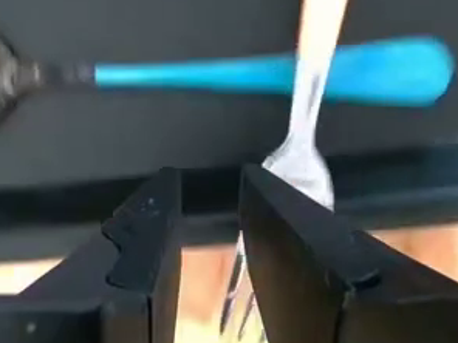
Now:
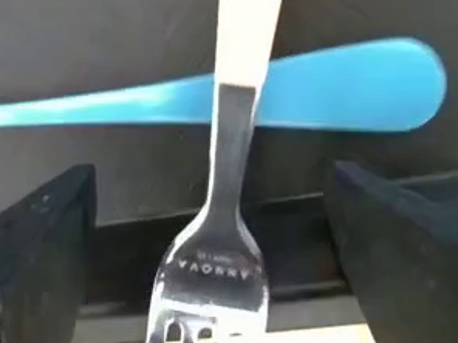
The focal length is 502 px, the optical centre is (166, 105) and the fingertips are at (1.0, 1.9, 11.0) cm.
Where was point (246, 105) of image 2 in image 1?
[318, 78]
